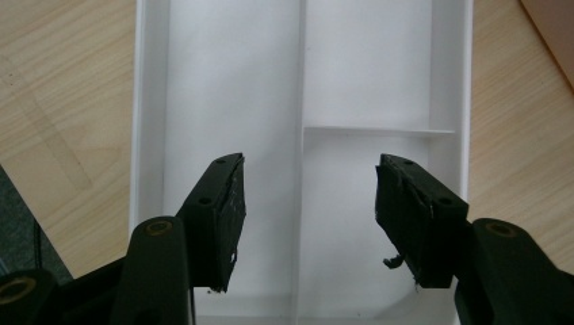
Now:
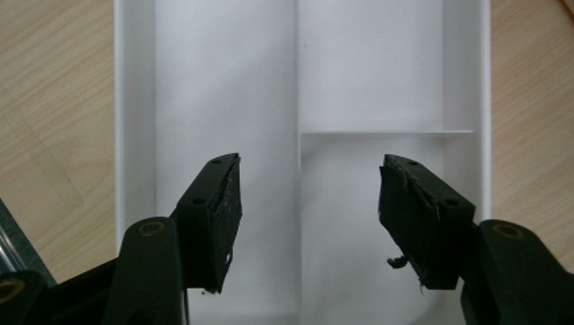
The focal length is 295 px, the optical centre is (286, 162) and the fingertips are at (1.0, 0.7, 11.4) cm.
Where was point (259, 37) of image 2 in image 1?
[266, 36]
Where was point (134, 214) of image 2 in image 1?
[145, 201]
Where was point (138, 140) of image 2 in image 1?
[151, 127]
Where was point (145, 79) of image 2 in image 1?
[159, 71]
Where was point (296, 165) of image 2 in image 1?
[298, 159]
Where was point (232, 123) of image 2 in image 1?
[238, 116]
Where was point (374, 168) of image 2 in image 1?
[369, 165]
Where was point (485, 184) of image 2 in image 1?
[463, 181]
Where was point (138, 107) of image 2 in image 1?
[153, 97]
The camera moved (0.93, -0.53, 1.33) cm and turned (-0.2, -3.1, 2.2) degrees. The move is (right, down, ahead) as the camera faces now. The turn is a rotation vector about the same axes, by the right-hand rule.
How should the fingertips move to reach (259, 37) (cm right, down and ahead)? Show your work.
In image 1: (266, 36)
Lens distortion: small
Without the rotation = (266, 36) rotated by (0.2, 3.1, -2.2) degrees = (277, 36)
Disparity in x = 277 - 259 = 18 px
Pixels from centre = 277 - 286 = -9 px
Depth = (focal length · move right - pixels from centre · move ahead) / disparity = (295 · 0.93 - (-9) · 1.33) / 18 = (274.35 - (-11.97)) / 18 = 286.32 / 18 = 15.9 cm
Right of the camera = (x - centre x) · depth / focal length = (259 - 286) · 15.9 / 295 = -1.5 cm
Down from the camera = (y - centre y) · depth / focal length = (37 - 162) · 15.9 / 295 = -6.7 cm
From the fingertips = (right, down, depth) - fingertips = (-1.5, -6.7, 15.9) - (1.0, 0.7, 11.4) = (-2.5, -7.4, 4.5) cm
Between the fingers? no
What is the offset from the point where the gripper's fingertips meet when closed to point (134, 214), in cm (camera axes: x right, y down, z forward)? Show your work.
In image 1: (145, 201)
Lens distortion: small
Without the rotation = (145, 201) rotated by (0.2, 3.1, -2.2) degrees = (166, 204)
Disparity in x = 166 - 134 = 32 px
Pixels from centre = 166 - 286 = -120 px
Depth = (focal length · move right - pixels from centre · move ahead) / disparity = (295 · 0.93 - (-120) · 1.33) / 32 = (274.35 - (-159.6)) / 32 = 433.95 / 32 = 13.6 cm
Right of the camera = (x - centre x) · depth / focal length = (134 - 286) · 13.6 / 295 = -7.0 cm
Down from the camera = (y - centre y) · depth / focal length = (214 - 162) · 13.6 / 295 = 2.4 cm
From the fingertips = (right, down, depth) - fingertips = (-7.0, 2.4, 13.6) - (1.0, 0.7, 11.4) = (-8.0, 1.7, 2.2) cm
Between the fingers? no
